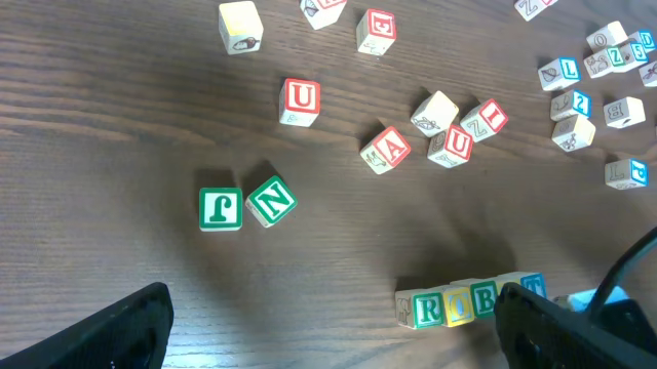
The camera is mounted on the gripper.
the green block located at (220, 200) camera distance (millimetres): 249
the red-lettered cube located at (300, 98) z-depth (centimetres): 29
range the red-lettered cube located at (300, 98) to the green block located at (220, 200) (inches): 4
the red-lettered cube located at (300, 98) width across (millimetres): 34
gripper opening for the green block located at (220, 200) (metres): 0.03
